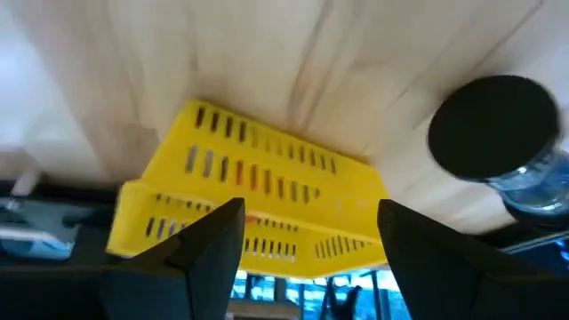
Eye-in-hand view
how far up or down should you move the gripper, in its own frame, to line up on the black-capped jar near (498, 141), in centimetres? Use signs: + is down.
-2.4
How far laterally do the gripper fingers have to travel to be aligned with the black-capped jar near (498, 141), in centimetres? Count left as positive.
-7.3
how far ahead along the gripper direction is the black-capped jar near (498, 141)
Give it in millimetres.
12
